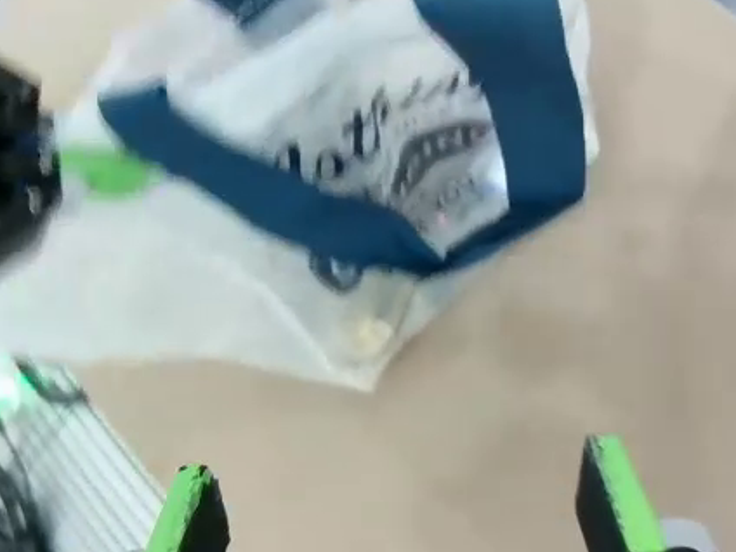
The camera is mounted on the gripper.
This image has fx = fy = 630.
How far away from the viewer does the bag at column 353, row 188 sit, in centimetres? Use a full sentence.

The bag at column 353, row 188 has a depth from the camera of 26.9 cm.

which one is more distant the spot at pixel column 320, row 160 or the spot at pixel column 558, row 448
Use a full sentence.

Between the spot at pixel column 320, row 160 and the spot at pixel column 558, row 448, the one lying at greater depth is the spot at pixel column 558, row 448.

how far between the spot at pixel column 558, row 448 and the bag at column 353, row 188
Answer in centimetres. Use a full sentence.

Between the spot at pixel column 558, row 448 and the bag at column 353, row 188, the distance is 24.3 cm.

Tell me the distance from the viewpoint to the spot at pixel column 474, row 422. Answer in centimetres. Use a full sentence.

The spot at pixel column 474, row 422 is at a depth of 42.4 cm.

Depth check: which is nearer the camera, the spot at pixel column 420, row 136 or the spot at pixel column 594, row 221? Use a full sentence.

Weighing the spot at pixel column 420, row 136 against the spot at pixel column 594, row 221 for camera distance, the nearer is the spot at pixel column 420, row 136.

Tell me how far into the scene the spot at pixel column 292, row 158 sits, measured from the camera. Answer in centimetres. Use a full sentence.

The spot at pixel column 292, row 158 is at a depth of 22.8 cm.

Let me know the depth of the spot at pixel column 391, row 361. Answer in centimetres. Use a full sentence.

The estimated depth of the spot at pixel column 391, row 361 from the camera is 44.9 cm.

